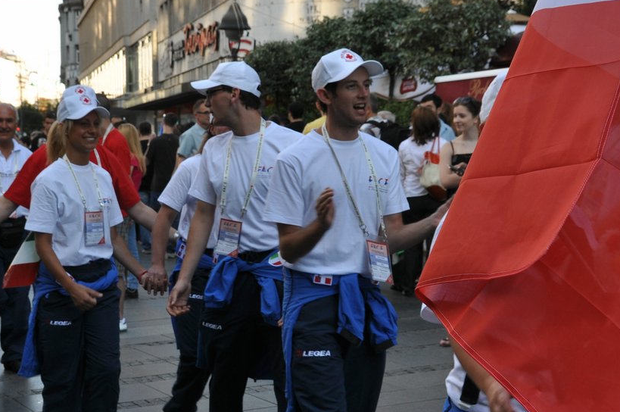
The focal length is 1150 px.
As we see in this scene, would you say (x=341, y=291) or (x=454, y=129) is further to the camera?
(x=454, y=129)

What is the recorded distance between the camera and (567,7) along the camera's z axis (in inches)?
106

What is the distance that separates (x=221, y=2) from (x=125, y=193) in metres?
36.1

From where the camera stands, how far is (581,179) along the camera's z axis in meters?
2.62

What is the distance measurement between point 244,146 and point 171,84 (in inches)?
1799

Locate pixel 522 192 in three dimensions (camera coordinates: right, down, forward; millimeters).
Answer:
(483, -30, 2662)

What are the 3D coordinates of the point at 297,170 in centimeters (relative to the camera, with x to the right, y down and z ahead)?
(-5, -15, 464)

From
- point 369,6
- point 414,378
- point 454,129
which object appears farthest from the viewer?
point 369,6

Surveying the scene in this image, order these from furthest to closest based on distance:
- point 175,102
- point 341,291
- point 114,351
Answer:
point 175,102 > point 114,351 > point 341,291

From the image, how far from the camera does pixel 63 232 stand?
5.97 m

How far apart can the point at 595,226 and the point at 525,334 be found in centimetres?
29

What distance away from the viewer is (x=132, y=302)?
13.5 metres

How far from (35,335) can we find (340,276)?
2240 millimetres

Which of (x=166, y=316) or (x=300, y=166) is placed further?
(x=166, y=316)

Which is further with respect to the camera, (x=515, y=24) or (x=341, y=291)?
(x=515, y=24)

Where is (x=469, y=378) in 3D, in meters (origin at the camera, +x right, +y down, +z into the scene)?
(0.40, 0.43, 2.92)

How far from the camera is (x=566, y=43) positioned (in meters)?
2.69

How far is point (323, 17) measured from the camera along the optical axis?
34720 mm

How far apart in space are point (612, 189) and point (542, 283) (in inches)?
10.4

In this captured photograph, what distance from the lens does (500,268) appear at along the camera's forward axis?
2.63m

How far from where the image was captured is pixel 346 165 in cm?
475

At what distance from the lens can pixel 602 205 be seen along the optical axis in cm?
265

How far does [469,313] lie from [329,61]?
2.23m
